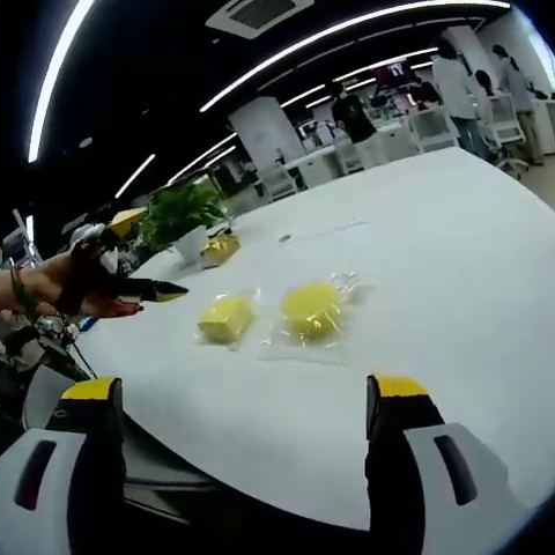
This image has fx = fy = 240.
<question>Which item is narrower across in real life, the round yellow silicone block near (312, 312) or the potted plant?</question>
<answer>The round yellow silicone block.</answer>
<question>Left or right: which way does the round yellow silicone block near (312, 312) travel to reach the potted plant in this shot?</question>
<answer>Left.</answer>
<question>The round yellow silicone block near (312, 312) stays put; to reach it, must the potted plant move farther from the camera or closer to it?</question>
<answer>Closer.</answer>
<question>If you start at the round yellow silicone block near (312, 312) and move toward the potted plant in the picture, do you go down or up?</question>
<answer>Up.</answer>
